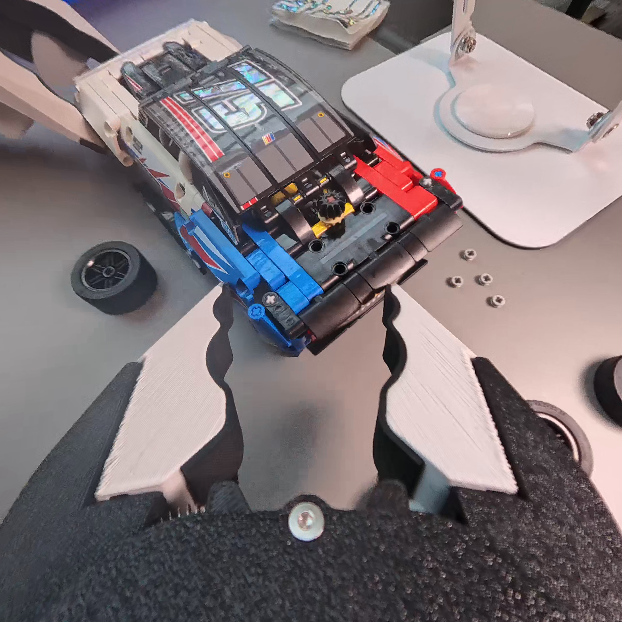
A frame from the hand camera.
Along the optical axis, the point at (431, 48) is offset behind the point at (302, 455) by 5.6 inches.
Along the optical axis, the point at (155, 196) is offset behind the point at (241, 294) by 3.1 inches.
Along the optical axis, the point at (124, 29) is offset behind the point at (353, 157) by 7.6 inches.
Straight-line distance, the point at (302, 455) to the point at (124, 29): 18.2 inches.
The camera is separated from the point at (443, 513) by 2.5 inches.
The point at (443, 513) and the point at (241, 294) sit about 4.5 inches from each other.
